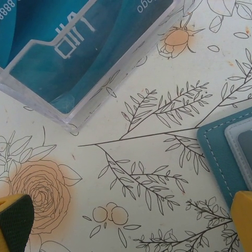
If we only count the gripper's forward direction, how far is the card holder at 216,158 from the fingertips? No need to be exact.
14 mm
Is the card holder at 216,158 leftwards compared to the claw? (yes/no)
no
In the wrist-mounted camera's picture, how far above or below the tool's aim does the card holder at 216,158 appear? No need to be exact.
up by 15 mm
